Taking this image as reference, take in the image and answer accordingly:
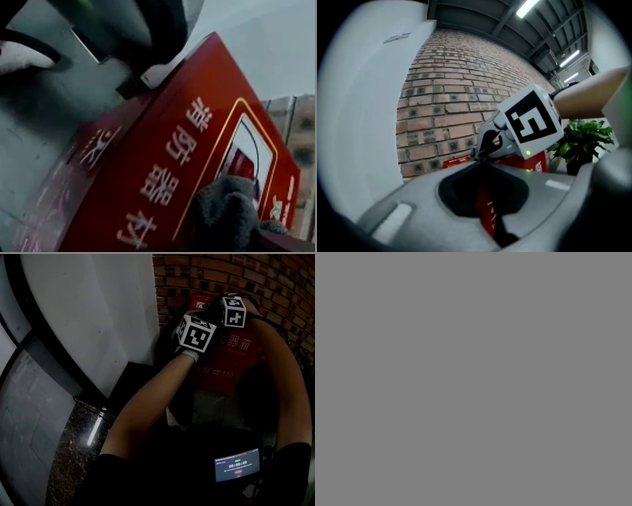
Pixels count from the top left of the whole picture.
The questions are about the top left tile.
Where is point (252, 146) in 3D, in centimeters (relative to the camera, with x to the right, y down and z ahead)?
(7.0, 1.5, 12.1)

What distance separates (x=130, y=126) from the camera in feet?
0.27

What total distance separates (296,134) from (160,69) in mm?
397

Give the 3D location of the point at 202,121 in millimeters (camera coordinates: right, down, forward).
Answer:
(25, -3, 99)

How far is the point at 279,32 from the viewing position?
239mm

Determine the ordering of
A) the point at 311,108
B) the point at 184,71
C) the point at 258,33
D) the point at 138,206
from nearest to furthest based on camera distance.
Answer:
the point at 138,206 < the point at 184,71 < the point at 311,108 < the point at 258,33

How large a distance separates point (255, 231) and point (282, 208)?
85 millimetres

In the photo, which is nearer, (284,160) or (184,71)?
(184,71)

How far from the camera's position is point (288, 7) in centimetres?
21.4

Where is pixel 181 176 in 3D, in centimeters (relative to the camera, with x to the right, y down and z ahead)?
(1.1, 2.5, 8.7)

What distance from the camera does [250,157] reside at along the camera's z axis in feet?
0.39

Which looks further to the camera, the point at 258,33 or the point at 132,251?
the point at 258,33

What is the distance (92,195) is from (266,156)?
0.430ft

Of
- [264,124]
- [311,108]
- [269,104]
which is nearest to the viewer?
[264,124]

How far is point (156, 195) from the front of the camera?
79mm

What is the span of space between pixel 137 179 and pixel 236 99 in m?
0.09

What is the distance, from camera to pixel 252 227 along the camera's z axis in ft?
0.28

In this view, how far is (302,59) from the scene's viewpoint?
0.764 feet

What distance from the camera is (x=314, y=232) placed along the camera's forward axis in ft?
0.40

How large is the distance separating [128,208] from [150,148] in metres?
0.03

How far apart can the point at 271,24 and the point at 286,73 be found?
99mm

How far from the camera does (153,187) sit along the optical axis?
7.9 cm
